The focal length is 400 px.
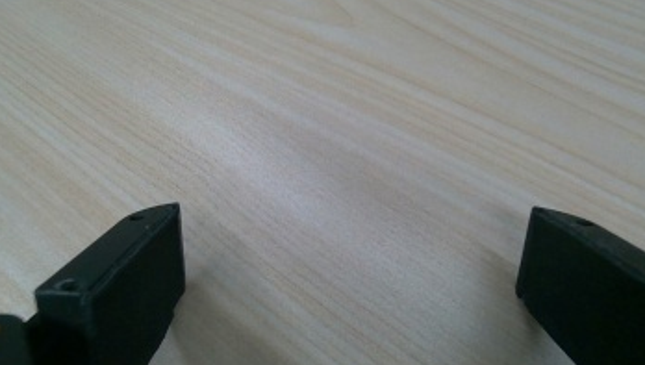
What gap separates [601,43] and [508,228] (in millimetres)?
87

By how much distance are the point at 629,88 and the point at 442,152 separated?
0.072 m

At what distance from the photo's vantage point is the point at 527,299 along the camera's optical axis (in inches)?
3.89

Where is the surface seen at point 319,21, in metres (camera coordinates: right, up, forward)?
(-0.001, 0.060, 0.151)

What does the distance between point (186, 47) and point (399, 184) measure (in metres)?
0.089

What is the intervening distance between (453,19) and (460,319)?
0.360 feet

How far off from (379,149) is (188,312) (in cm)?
7.0

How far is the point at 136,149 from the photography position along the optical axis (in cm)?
12.1

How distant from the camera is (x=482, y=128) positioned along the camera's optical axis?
128 millimetres

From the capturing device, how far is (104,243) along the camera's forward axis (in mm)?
67

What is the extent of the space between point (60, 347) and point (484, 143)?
0.117m

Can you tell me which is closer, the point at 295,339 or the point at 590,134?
the point at 295,339

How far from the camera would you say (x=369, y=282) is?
103 mm

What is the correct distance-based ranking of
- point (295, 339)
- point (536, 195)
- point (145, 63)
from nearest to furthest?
point (295, 339)
point (536, 195)
point (145, 63)

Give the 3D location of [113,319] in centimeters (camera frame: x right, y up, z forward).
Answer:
(-3.2, -2.1, 6.0)

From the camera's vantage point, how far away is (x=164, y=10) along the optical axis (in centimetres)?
15.2

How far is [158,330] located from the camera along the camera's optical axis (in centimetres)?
7.6

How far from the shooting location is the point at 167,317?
8.3cm

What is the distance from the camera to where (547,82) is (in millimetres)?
138

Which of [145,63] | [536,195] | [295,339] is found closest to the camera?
[295,339]

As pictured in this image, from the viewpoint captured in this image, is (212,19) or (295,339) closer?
(295,339)

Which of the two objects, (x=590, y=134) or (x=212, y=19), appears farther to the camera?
(x=212, y=19)

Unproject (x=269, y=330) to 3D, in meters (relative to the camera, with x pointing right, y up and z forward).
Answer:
(-0.013, -0.036, 0.096)
